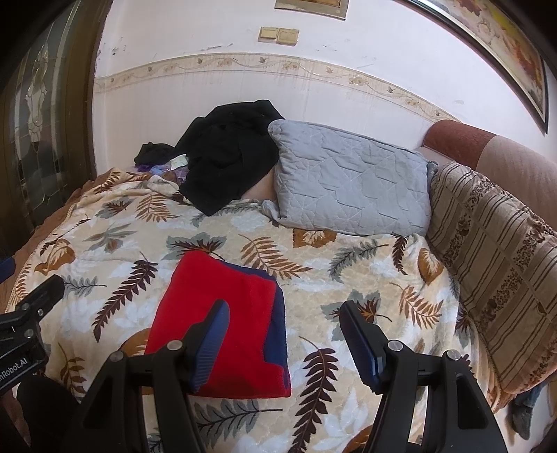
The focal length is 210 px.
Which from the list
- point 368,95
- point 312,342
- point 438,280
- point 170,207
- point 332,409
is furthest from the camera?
point 368,95

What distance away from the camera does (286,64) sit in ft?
2.267

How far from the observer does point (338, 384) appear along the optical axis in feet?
0.897

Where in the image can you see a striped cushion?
(494, 275)

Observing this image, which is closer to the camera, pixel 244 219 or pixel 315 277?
pixel 315 277

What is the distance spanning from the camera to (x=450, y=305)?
409mm

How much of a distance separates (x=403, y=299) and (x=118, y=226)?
2.526 feet

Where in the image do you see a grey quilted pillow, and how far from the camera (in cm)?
(352, 188), 60.1 cm

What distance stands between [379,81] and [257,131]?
640 mm

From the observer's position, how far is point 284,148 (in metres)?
0.599

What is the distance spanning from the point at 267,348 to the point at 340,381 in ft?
0.439

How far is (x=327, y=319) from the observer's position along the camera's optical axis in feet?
1.265

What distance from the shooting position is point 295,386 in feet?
0.868

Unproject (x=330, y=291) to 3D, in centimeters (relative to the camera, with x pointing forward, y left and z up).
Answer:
(44.5, -10.4, -9.9)

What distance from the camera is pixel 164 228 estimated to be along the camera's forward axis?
50.8 centimetres

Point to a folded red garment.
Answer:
(248, 325)

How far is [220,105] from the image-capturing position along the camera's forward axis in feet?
2.654

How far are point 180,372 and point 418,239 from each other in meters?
0.714

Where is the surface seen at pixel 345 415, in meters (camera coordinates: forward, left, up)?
(0.230, -0.093, -0.250)

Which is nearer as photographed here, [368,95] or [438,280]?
[438,280]
